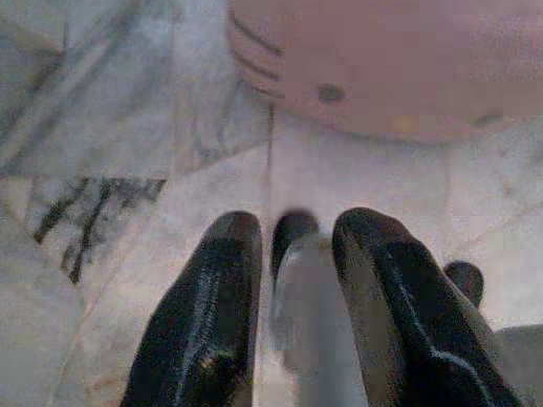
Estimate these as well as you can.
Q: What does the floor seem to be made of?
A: Marble or stone tiles
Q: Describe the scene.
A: A gripper with two dark fingers points over a pale, grey-veined tiled floor. Ahead of it, at the top right, is a large rounded pink object with a cat-like face, showing dark whisker lines, dark eyes and a small yellow nose.
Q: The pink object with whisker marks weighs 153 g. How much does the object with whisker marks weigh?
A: 153 g
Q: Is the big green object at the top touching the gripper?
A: The big object at the top is pink, not green, and the gripper isn't touching it.
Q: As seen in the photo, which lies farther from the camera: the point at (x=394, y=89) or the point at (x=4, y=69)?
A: the point at (x=4, y=69)
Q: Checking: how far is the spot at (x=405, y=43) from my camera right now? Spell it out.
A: thirty-seven centimetres
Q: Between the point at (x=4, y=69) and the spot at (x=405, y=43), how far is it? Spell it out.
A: fifty-eight centimetres
